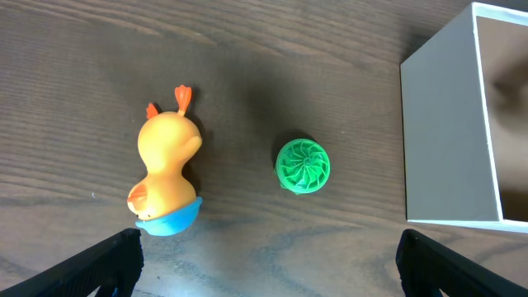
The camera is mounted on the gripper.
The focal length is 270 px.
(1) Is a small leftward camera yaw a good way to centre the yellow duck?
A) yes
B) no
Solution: A
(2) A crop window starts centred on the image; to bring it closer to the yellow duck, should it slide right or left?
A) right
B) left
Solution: B
